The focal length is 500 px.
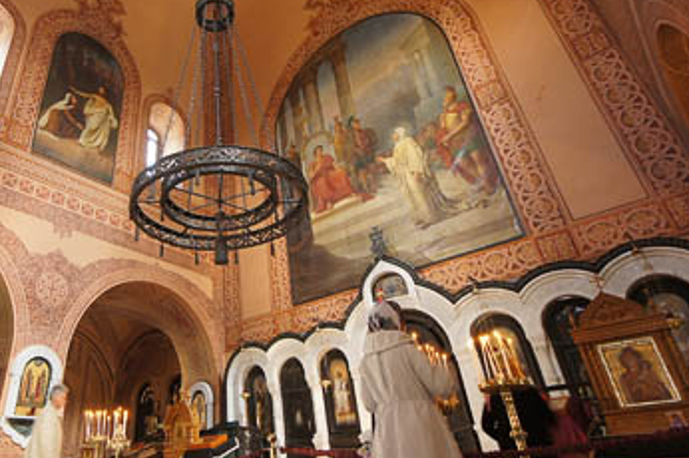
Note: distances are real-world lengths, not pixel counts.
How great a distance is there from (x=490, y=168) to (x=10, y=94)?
8.03 m

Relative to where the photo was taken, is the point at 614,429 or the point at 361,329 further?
the point at 361,329

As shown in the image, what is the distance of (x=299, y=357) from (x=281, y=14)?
7.43m

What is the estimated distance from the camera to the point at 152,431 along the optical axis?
12.2m

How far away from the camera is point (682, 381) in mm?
5631

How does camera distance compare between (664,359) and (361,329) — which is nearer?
(664,359)

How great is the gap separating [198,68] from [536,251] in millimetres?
7906

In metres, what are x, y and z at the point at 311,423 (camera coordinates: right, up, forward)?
(-0.69, -3.19, 8.69)

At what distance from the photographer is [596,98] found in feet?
25.4

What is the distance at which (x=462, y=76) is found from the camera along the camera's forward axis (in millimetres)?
9019

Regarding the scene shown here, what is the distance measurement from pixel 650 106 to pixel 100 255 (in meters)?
8.35

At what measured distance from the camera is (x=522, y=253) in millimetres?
7816

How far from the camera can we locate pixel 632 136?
24.5 ft

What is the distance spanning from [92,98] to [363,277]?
249 inches

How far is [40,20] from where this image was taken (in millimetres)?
8351

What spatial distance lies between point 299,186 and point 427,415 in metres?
3.16

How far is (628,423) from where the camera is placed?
557cm

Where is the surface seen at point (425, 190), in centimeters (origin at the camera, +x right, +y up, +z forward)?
(118, 69, 887)

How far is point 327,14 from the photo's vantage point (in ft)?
35.9

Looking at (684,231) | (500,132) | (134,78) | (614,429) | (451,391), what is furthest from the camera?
(134,78)

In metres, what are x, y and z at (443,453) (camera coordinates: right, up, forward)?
(0.39, -1.01, 2.56)

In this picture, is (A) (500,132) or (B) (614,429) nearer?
(B) (614,429)

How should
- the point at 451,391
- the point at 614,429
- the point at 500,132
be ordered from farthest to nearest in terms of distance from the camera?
the point at 500,132 → the point at 614,429 → the point at 451,391
